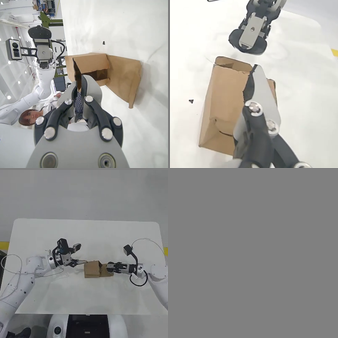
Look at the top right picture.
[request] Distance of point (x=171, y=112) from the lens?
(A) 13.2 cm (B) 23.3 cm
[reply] (B)
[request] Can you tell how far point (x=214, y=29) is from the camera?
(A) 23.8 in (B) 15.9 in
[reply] (B)
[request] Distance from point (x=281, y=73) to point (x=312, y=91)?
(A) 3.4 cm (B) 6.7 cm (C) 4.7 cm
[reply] (B)
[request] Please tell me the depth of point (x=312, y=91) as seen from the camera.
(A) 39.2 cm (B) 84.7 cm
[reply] (A)
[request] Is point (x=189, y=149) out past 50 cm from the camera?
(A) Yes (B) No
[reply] (B)
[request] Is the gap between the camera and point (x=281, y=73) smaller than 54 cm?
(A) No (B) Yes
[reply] (B)
